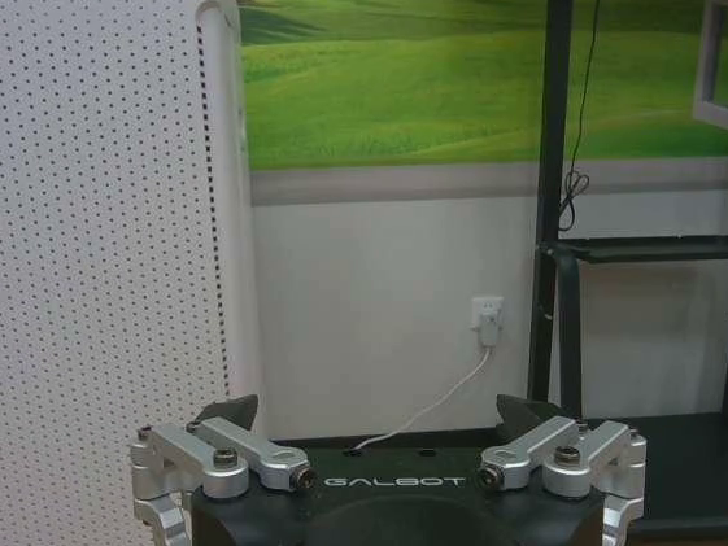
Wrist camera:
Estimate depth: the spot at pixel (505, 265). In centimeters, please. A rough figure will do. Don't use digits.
One hundred thirty-two centimetres.
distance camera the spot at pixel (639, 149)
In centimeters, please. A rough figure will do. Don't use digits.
One hundred twenty-nine centimetres.
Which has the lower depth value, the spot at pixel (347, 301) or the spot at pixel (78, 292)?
The spot at pixel (78, 292).
